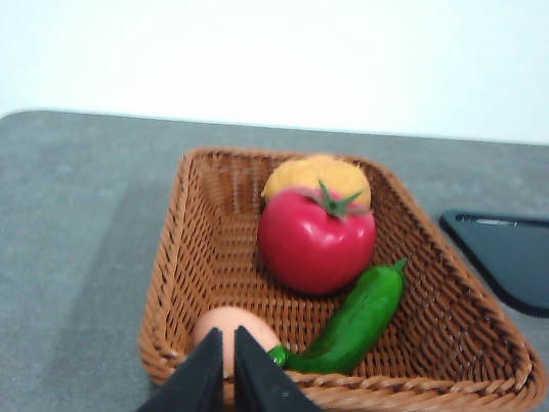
### how far left or right do the fingers have to go to be in line with the glossy red tomato @ 317,242
Answer in millimetres. Roughly is fine.
right by 58

### Need the left-right offset of the green pepper @ 354,319 wrt the fingertips. Answer in millimetres. Roughly is fine.
right by 76

### Going 100 millimetres along the direction the fingers point: short of the glossy red tomato @ 317,242 still? (yes/no)
yes

### Given the gripper's current pointing direction, how far ahead of the fingertips is the brown woven wicker basket @ 200,240, in millimetres? Roughly is fine. Just the number.
223

### Check whether the brown woven wicker basket @ 200,240 lies right of the TCP. (yes/no)
no

